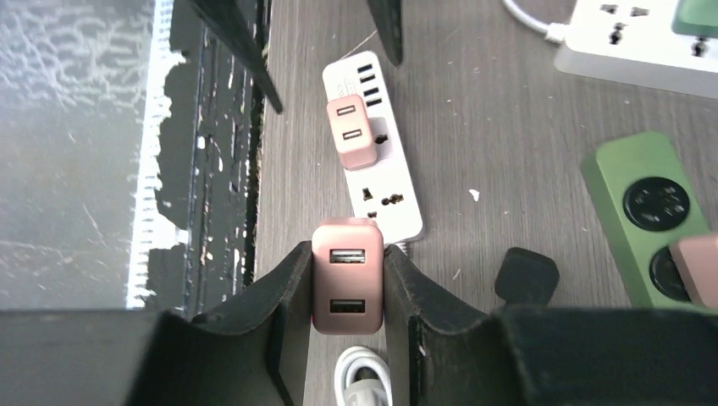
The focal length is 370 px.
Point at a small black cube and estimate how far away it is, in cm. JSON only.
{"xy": [525, 274], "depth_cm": 23.9}
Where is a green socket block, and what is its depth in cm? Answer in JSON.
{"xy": [647, 212], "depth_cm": 23.2}
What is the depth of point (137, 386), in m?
0.036
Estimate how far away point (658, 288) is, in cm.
22.6
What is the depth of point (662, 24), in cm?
24.7
